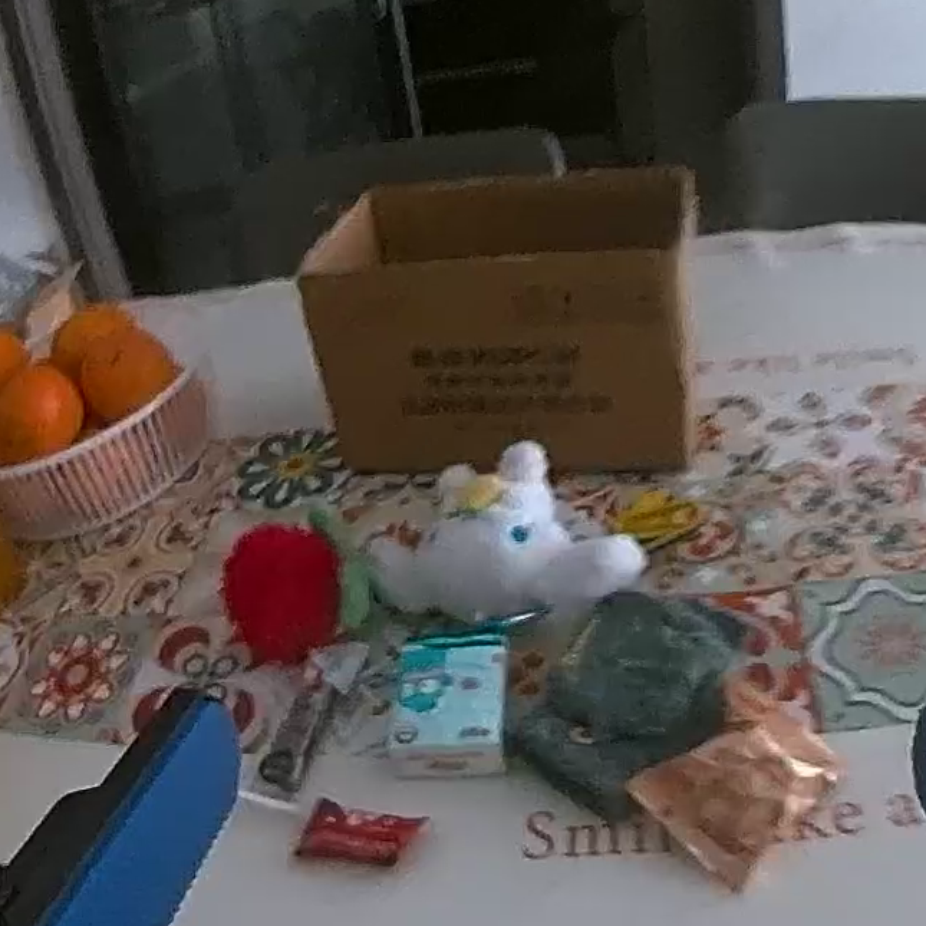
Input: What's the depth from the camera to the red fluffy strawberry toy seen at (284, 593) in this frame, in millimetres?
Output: 433 mm
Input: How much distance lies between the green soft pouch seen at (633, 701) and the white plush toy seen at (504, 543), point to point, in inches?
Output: 4.1 in
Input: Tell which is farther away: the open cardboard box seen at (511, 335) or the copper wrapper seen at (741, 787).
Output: the open cardboard box
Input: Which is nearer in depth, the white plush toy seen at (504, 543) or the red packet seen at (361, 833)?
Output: the red packet
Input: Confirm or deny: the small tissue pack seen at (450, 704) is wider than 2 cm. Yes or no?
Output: yes
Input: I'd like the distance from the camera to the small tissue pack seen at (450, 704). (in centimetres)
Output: 39.4 cm
